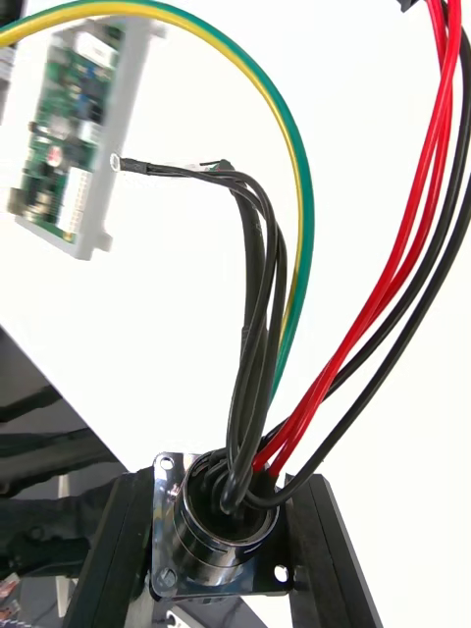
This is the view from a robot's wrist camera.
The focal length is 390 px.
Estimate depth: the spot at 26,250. approx. 70.2 cm
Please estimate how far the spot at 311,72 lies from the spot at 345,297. approx. 21.2 cm
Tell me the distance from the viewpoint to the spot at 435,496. approx. 27.3 cm
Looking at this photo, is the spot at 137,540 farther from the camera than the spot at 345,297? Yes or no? no
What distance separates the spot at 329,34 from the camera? approx. 34.2 cm
